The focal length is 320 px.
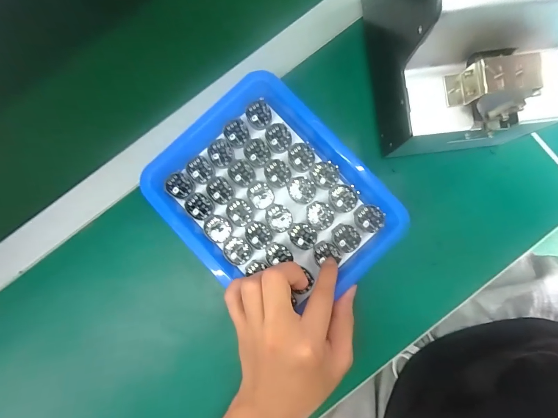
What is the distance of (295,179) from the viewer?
316 mm

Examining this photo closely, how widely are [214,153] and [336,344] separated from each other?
21.3 centimetres

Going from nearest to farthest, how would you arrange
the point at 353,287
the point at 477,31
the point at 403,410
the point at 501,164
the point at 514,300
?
the point at 477,31, the point at 353,287, the point at 501,164, the point at 403,410, the point at 514,300

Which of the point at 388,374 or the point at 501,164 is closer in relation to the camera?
the point at 501,164

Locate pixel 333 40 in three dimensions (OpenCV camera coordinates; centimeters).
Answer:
(5.8, -18.0, 33.7)

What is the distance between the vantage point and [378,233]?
30.9 cm

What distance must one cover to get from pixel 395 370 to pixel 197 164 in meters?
0.353

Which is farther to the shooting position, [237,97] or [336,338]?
[237,97]

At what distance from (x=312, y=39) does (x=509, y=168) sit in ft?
0.805

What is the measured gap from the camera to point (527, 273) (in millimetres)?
426

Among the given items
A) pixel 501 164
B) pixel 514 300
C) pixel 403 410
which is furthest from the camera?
pixel 514 300

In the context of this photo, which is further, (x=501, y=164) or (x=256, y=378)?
(x=501, y=164)

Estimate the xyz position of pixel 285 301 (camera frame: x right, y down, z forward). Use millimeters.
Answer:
(5, 70, 242)

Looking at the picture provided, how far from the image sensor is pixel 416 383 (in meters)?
0.377

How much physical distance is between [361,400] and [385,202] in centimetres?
26.1

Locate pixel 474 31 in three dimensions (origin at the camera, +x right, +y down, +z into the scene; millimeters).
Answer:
(146, -134, 237)

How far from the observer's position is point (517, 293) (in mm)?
393

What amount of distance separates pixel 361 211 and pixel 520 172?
170 mm

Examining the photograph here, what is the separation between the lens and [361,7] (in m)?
0.332

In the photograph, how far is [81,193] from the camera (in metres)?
0.357

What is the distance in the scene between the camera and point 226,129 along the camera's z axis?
320mm

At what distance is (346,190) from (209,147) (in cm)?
14.3

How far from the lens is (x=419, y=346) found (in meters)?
0.404
